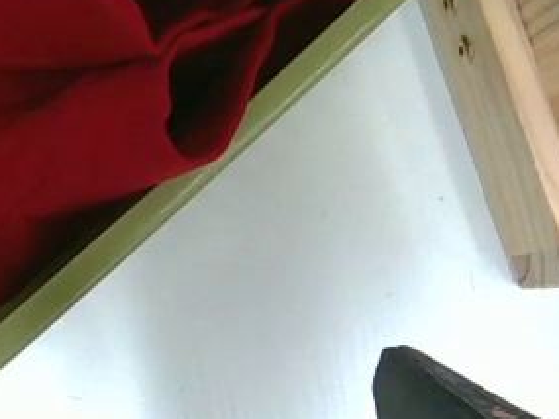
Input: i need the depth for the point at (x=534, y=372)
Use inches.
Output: 15.6
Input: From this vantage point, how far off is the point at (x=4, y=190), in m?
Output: 0.222
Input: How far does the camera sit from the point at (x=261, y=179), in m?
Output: 0.385
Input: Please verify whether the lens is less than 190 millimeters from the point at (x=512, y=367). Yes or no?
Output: no
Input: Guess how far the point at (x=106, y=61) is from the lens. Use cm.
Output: 21.1
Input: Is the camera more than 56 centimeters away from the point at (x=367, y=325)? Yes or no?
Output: no
